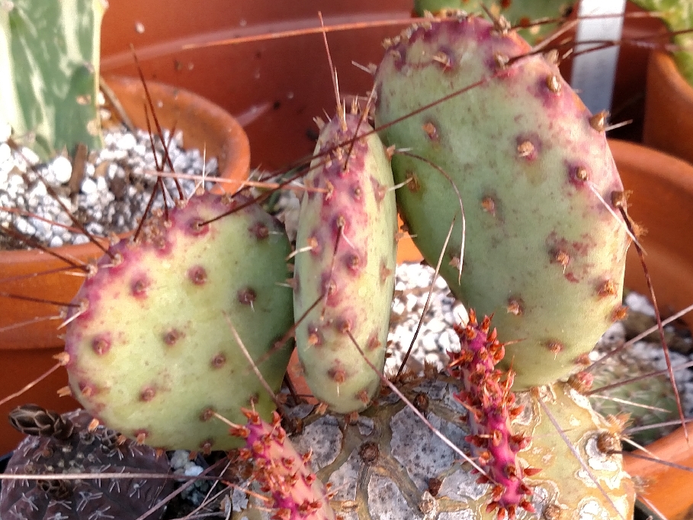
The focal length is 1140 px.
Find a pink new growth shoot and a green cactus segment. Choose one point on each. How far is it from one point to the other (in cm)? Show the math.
Pink new growth shoot: at (492, 417), depth ≈ 18.9 cm
Green cactus segment: at (507, 188), depth ≈ 19.1 cm
Difference across the image ≈ 3.8 cm
Depth difference = 19.1 − 18.9 = 0.2 cm
Distance = √(difference across the image² + depth difference²) = √(3.8² + 0.2²) = 3.8 cm
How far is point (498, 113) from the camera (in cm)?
18.6
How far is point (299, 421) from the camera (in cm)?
22.0
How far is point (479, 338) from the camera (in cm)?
18.6
